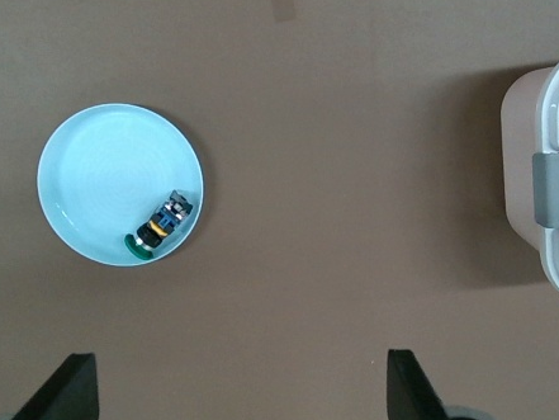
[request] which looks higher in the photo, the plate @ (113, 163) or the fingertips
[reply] the plate @ (113, 163)
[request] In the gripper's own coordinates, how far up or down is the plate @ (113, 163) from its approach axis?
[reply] up by 4.0 centimetres
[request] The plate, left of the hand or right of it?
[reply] left
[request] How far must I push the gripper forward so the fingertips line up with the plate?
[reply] 40.0 centimetres
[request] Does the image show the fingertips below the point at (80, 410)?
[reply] no
